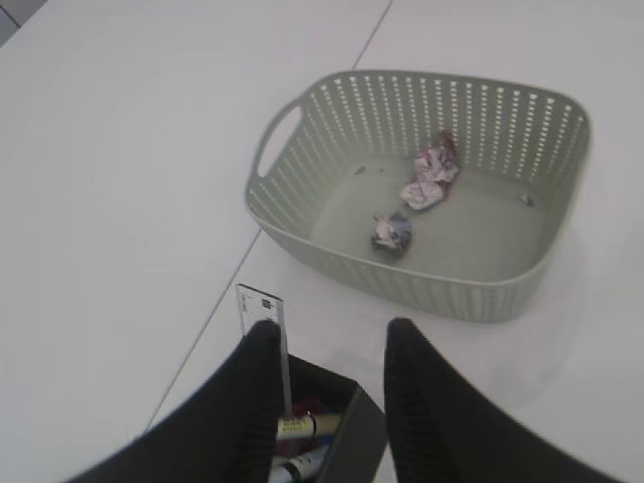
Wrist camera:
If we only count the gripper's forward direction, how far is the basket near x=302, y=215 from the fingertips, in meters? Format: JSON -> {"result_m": 0.287}
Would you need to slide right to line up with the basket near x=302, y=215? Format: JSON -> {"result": false}
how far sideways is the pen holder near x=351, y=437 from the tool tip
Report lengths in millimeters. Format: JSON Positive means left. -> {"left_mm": -12}
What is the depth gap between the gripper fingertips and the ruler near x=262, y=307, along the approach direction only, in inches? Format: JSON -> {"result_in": 4.5}
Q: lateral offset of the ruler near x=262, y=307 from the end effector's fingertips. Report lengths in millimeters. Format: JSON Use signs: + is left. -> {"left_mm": 33}
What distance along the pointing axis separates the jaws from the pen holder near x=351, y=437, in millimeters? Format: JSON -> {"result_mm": 94}
